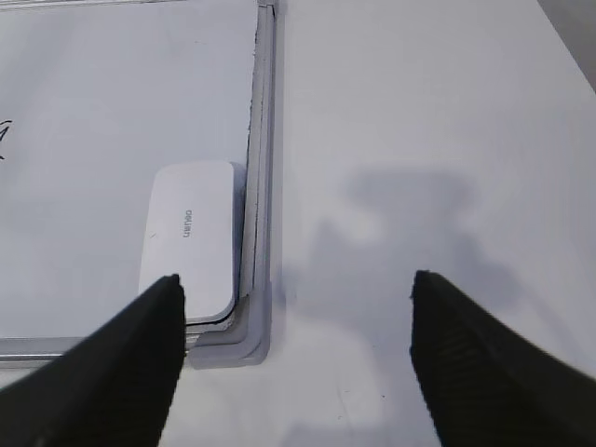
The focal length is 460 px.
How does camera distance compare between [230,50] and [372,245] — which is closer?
[372,245]

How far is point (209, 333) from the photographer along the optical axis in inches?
12.01

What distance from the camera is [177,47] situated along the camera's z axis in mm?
499

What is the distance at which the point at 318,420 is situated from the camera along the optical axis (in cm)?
28.6

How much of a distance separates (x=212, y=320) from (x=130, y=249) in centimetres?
10.0

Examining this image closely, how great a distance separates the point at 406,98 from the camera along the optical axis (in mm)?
449

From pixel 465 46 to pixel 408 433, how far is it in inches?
15.38

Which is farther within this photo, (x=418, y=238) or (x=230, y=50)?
(x=230, y=50)

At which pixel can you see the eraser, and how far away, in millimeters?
(190, 240), 323 millimeters

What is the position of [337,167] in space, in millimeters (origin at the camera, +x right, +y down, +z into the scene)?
(33, -35, 402)

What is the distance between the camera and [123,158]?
408mm

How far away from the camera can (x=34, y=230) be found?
0.368m

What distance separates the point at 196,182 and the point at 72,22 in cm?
32.6

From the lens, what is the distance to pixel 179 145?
0.415m

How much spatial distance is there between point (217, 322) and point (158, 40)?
13.60 inches

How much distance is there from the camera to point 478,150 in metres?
0.407

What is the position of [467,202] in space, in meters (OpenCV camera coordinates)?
(0.137, -0.003, 0.375)

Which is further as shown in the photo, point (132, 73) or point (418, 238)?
point (132, 73)
